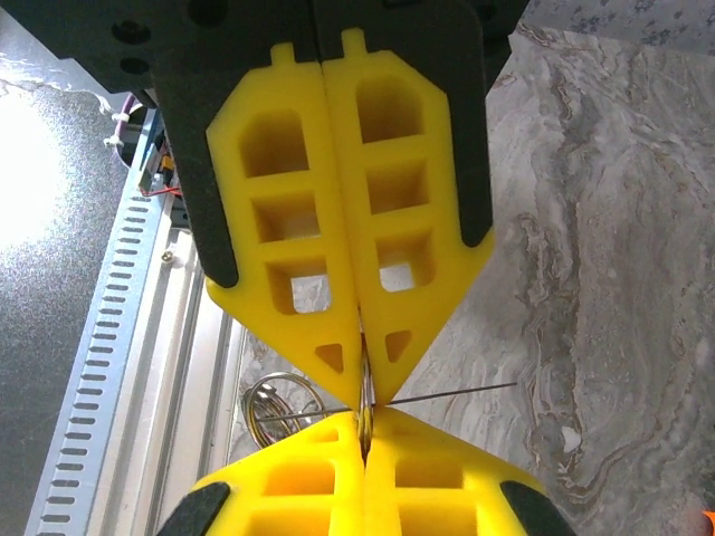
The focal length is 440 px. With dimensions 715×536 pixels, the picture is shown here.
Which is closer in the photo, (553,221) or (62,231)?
(62,231)

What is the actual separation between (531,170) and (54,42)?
483 mm

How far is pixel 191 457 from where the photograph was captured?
33.2 centimetres

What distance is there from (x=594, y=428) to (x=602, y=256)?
0.583ft

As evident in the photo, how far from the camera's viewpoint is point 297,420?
0.35m

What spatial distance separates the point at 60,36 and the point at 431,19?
0.218 ft

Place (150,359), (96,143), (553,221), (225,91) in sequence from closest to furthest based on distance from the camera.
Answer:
(225,91)
(150,359)
(96,143)
(553,221)

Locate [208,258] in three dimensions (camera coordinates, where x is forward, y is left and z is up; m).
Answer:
(0.072, 0.025, 0.002)

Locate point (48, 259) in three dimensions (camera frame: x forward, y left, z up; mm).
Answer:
(373, 268, 8)

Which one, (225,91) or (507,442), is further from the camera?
(507,442)

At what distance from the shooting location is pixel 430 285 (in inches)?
2.98

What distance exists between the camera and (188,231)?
0.40 m

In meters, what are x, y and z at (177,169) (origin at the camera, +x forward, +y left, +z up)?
(0.069, 0.029, 0.016)

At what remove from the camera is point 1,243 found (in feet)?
1.22

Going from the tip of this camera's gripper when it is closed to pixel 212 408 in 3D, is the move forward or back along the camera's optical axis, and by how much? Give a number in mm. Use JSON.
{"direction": "forward", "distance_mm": 254}

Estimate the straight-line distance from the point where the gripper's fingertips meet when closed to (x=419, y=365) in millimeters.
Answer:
301

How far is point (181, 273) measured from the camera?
38.5 centimetres

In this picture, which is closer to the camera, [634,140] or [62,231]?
[62,231]

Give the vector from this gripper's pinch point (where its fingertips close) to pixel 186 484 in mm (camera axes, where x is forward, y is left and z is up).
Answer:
(232, 131, -127)

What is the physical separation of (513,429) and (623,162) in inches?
13.76

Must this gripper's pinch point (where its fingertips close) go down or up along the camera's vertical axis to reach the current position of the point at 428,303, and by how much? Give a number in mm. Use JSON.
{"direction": "up", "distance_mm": 29}

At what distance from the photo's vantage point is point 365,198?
0.07m

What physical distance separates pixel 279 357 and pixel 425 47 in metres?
0.33

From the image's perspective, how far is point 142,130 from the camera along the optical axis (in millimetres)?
436

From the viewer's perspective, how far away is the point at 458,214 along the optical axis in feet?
0.24

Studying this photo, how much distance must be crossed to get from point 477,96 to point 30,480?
397 mm

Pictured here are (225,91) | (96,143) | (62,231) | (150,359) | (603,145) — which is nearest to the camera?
(225,91)
